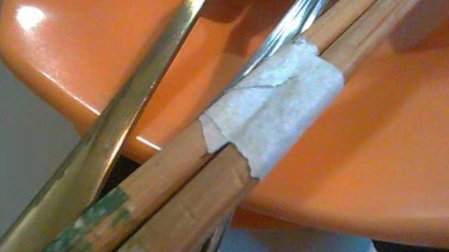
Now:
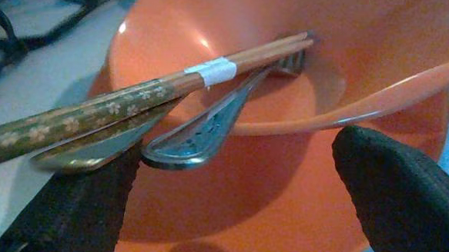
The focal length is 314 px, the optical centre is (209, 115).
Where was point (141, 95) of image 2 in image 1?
moved
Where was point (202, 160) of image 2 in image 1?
moved
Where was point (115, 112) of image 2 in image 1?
moved
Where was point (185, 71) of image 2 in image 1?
moved
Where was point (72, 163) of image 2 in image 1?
moved
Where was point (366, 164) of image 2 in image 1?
on the gripper
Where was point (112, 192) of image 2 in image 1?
on the gripper
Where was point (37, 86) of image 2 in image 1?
out of view
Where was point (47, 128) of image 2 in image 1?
moved
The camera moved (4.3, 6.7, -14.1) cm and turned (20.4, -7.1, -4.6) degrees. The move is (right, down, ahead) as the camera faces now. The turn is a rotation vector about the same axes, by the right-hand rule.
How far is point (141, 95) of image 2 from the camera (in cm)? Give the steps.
Match in image 1: it moved, so can't triangulate
Depth by eye ≈ 9.6 cm
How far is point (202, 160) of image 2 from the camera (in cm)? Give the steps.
Match in image 1: it moved, so can't triangulate
Depth by eye ≈ 7.5 cm
